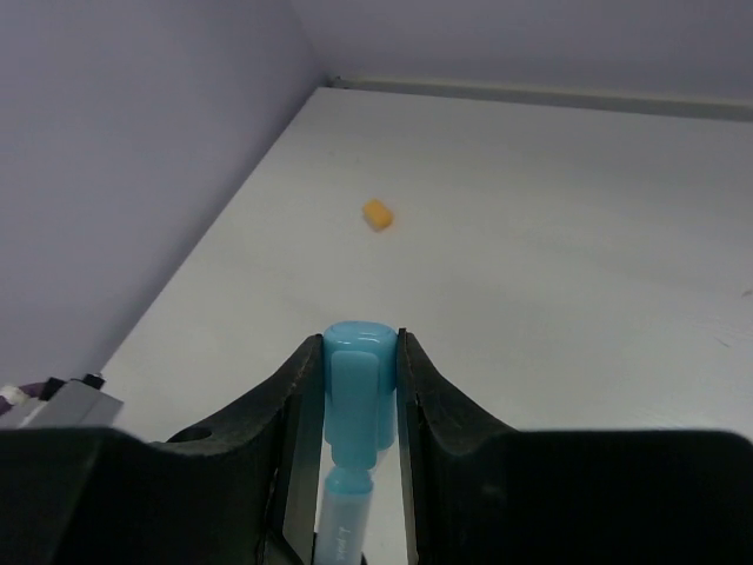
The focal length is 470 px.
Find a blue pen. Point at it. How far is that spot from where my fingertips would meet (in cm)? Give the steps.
Where the fingertips would meet: at (362, 346), depth ≈ 14.9 cm
Blue pen: at (359, 347), depth ≈ 13.4 cm
Forward = object depth − fingertip depth = 13.4 − 14.9 = -1.5 cm
Right of the fingertips ≈ 0.0 cm
Down from the fingertips ≈ -0.1 cm
Total distance = √(forward² + right² + down²) = √((-1.5)² + 0.0² + (-0.1)²) = 1.5 cm
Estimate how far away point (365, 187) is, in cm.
60.7
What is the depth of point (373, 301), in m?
0.510
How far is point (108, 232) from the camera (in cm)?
60.1
